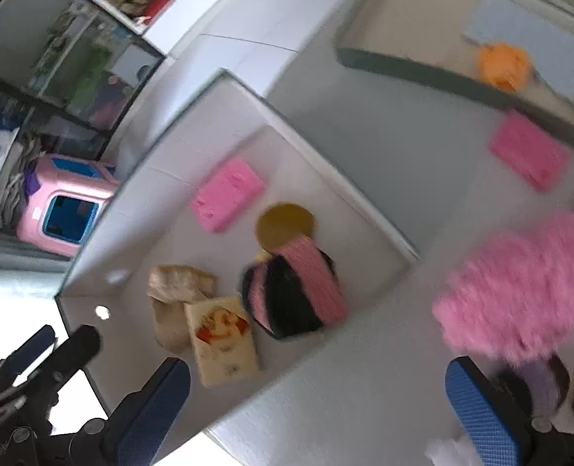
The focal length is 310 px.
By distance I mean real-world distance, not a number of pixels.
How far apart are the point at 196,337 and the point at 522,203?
0.293 meters

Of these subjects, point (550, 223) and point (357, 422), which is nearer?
point (550, 223)

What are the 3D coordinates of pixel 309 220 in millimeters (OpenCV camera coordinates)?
(18, -10, 252)

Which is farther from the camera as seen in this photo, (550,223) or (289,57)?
(289,57)

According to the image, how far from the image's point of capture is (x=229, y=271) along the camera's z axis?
27.6cm

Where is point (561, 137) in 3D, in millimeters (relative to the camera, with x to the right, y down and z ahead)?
(240, -98, 181)

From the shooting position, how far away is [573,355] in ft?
0.515

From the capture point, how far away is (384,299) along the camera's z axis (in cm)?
22.8

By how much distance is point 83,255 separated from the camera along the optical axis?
0.243 m

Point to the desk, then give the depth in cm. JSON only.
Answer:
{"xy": [374, 405], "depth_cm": 21.3}

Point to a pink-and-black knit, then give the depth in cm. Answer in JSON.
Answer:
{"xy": [294, 286], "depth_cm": 19.6}

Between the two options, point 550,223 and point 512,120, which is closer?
point 550,223

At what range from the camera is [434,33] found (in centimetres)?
24.5

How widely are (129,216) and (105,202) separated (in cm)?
89.6

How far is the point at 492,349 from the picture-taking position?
15.3 cm

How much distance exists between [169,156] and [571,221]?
1.021ft

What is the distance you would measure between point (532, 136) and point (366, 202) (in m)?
0.175

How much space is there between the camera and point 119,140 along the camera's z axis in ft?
4.003

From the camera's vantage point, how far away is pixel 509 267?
14.7 cm

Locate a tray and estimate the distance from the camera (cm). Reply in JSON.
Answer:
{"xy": [424, 58], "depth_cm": 24.4}

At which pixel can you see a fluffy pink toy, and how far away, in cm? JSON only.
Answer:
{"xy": [523, 281], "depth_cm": 13.9}
